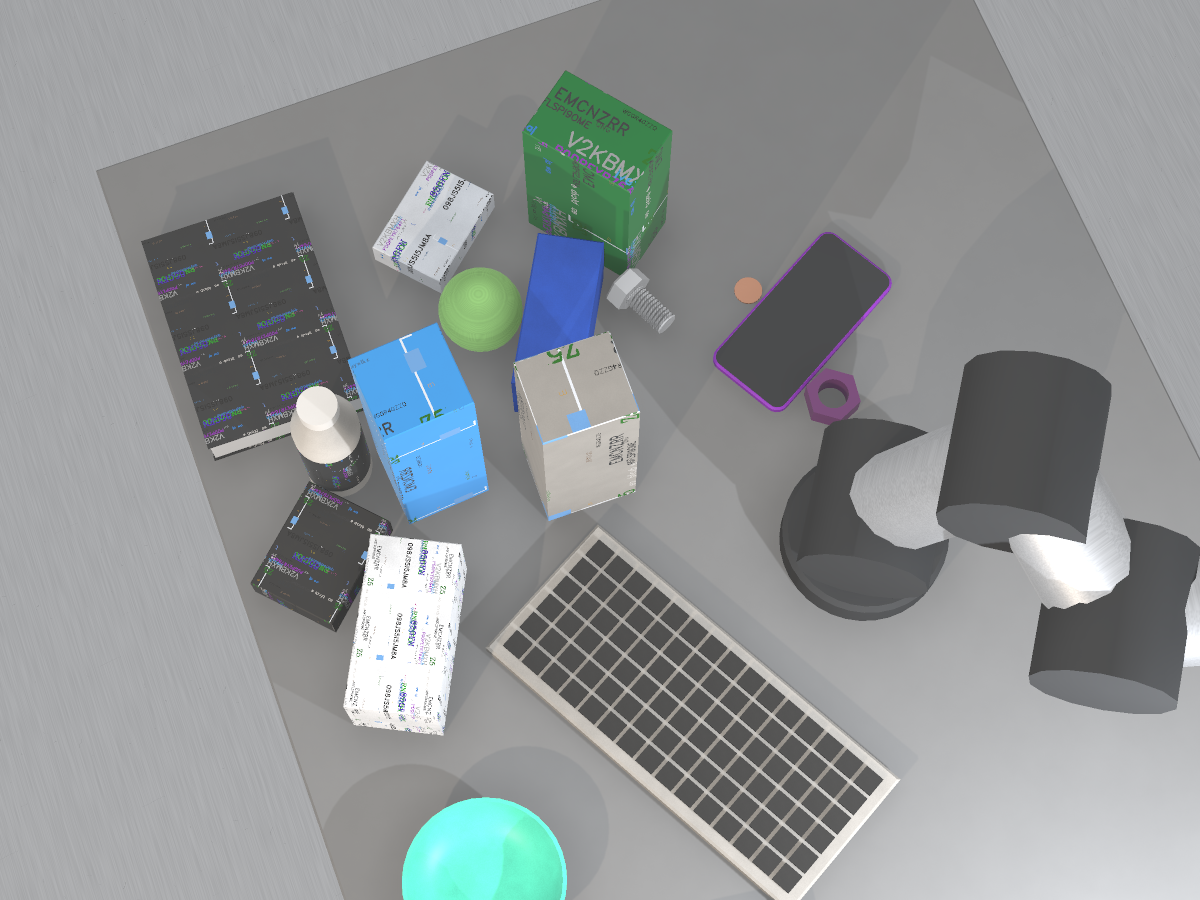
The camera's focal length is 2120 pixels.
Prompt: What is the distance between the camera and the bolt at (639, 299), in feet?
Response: 5.5 ft

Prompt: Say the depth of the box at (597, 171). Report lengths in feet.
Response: 5.1 ft

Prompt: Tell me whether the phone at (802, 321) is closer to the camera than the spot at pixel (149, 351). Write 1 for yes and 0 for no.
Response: 1

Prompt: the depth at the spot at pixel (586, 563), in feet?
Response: 5.3 ft

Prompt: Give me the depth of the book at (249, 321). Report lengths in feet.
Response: 5.5 ft

